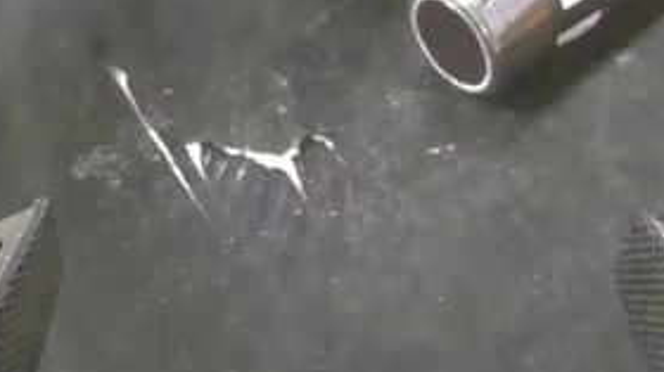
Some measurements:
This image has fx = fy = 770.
- Does the camera see the point at (601, 167) from a shorter distance than the point at (397, 31)?
- yes
- Compute the depth of the point at (98, 145) in camera coordinates. Answer in a sentence.
- Looking through the camera, the point at (98, 145) is about 34.4 cm away.
- Depth to the point at (560, 140), please. Answer in a sentence.
- Seen from the camera, the point at (560, 140) lies at a depth of 28.5 cm.
- Give an estimate of the distance between the point at (601, 167) and the point at (98, 145). Answer in a sentence.
- The real-world distance between the point at (601, 167) and the point at (98, 145) is approximately 20.9 cm.
- Where along the depth axis is the point at (556, 155), counting from the camera? Answer in a sentence.
- The distance from the camera to the point at (556, 155) is 28.3 cm.
- From this vantage point, how far off is the point at (570, 344)? Answer in a sentence.
- Relative to the camera, the point at (570, 344) sits at a depth of 25.1 cm.
- In this photo, does the point at (494, 273) lie less than 50 cm from the point the shot was taken from?
- yes
- The point at (556, 155) from the point at (494, 273), distance? Answer in a sentence.
- As the crow flies, the point at (556, 155) to the point at (494, 273) is 4.9 cm.
